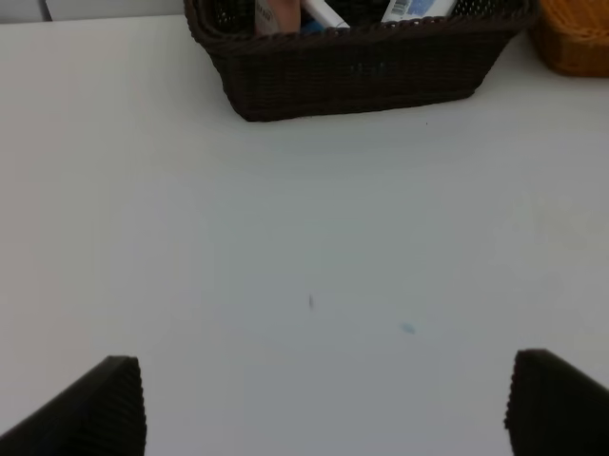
What depth would a depth sensor at the camera report for the dark basket at (x=362, y=77)? -> Approximately 47.4 cm
Of the two, the tan basket at (x=575, y=43) and the surface at (x=42, y=211), which one is farther back? -> The tan basket at (x=575, y=43)
What's the length of the vector from the dark basket at (x=362, y=77) to the tan basket at (x=575, y=43)? -> Approximately 20.3 cm
Estimate how far from the lens the surface at (x=551, y=30) is. -> Approximately 53.0 cm
am i right that the surface at (x=325, y=390) is further from camera than the surface at (x=569, y=63)
Reply YES or NO. -> NO
